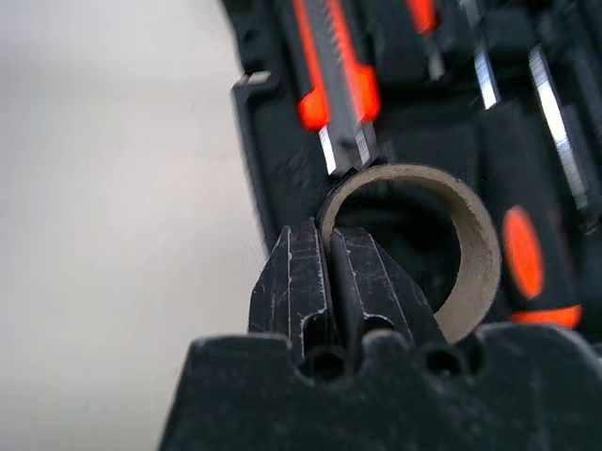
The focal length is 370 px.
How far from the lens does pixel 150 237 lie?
0.449 feet

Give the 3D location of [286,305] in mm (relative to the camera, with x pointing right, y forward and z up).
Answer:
(-2, 67, -15)

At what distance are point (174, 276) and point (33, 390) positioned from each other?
0.060m

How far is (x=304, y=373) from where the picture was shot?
0.199 feet

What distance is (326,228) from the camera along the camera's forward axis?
11.2 centimetres

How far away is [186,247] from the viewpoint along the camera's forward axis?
137 millimetres

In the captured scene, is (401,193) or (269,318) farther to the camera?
(401,193)

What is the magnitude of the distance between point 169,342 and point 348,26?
0.127 m

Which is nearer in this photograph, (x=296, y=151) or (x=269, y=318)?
(x=269, y=318)

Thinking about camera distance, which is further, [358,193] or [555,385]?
[358,193]

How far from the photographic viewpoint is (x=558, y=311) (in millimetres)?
112

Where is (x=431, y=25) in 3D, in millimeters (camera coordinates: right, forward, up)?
(50, 136, 73)

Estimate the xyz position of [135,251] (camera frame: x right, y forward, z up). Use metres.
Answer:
(-0.059, 0.136, -0.011)

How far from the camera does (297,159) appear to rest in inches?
4.84

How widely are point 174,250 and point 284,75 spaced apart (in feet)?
0.243

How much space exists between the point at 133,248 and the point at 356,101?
0.095 meters

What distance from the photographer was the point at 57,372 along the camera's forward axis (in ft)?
0.417

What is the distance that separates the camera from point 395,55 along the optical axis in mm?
132

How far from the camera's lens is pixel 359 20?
13.3cm

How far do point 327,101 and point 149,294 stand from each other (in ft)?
0.303

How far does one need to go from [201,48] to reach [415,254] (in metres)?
0.119
